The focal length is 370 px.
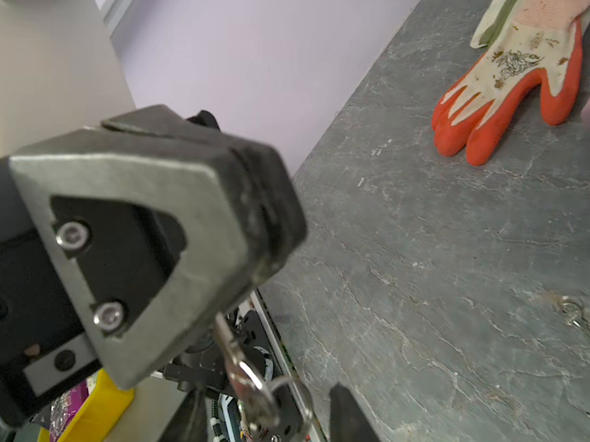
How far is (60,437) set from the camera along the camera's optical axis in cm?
71.6

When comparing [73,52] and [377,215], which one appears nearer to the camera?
[73,52]

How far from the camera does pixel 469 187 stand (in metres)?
0.414

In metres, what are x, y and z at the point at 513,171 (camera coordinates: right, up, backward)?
(0.219, 0.048, -0.387)

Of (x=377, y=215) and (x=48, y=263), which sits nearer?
(x=48, y=263)

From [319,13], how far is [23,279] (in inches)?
25.84

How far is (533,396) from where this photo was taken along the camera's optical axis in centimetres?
30.1

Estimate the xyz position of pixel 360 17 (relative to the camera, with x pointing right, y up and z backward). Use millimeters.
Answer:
(119, 350, -665)

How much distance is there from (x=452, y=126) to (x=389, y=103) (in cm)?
15.7

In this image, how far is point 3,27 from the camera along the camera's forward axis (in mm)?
92

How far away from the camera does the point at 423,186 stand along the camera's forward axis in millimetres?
461

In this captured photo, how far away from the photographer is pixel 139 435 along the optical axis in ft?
2.213

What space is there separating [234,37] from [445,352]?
0.526m

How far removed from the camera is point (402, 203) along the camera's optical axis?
0.473 metres

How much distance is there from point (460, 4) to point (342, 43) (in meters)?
0.197

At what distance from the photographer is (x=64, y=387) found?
0.107 meters

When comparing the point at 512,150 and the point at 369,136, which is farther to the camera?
the point at 369,136
